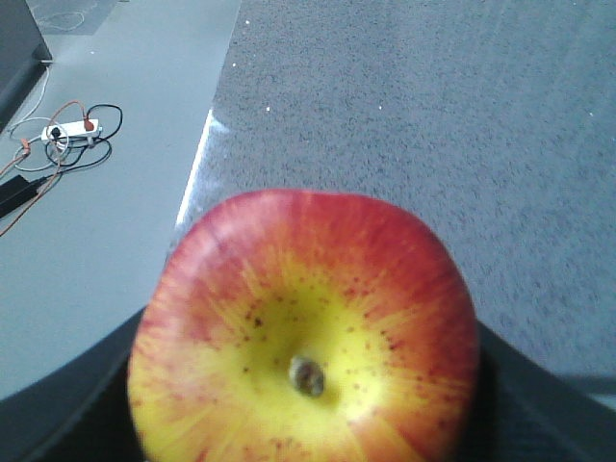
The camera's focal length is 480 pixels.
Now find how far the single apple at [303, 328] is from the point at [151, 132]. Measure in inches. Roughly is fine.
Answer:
78 in.
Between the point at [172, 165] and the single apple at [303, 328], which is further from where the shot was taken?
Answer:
The point at [172, 165].
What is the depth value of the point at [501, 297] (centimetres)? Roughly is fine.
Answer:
41 cm.
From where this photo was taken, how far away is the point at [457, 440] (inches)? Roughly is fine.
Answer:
3 in.
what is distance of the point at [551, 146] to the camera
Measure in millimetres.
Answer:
539 mm.
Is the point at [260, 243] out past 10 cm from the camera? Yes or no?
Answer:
No.
